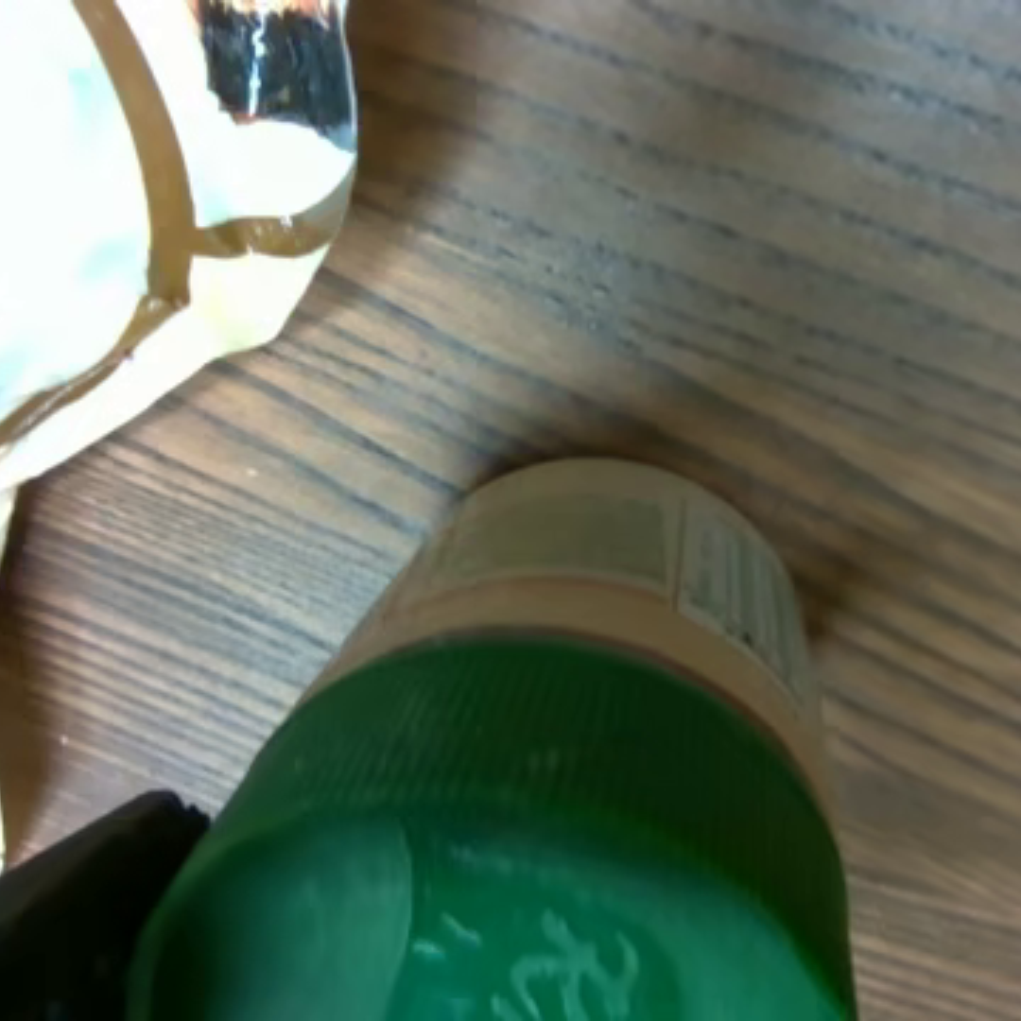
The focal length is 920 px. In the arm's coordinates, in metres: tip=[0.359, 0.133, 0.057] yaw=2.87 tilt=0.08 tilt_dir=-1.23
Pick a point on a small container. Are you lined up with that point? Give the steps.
Small container: pixel (523, 838)
Going straight down, the gripper lands at: (648, 843)
Gap right in the image: about -0.009 m
Gap up in the image: about 0.016 m
Image right, in the arm's axes = (cos(yaw), sin(yaw)) = (cos(2.87), sin(2.87)) = (-0.963, 0.268)
Image up, in the arm's axes = (-sin(yaw), cos(yaw)) = (-0.268, -0.963)
Move = gap right * image right + gap up * image up = -0.009 * (-0.963, 0.268) + 0.016 * (-0.268, -0.963) = (0.004, -0.018) m
Goal = tip + move = (0.359, 0.133) + (0.004, -0.018) = (0.363, 0.115) m
Length of the move = sqrt(0.004^2 + (-0.018)^2) = 0.018 m
Lined up (within 0.02 m)? 0.018 < 0.02, so yes
